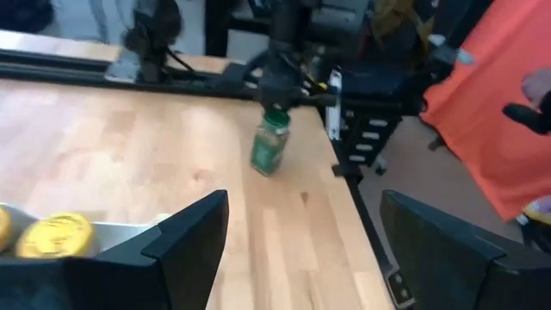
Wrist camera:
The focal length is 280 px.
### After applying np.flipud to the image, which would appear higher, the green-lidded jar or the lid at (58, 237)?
the lid

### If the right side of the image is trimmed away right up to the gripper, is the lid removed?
no

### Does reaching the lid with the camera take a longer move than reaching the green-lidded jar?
no

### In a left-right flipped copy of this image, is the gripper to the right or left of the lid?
left

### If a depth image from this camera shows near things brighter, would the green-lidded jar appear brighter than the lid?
no

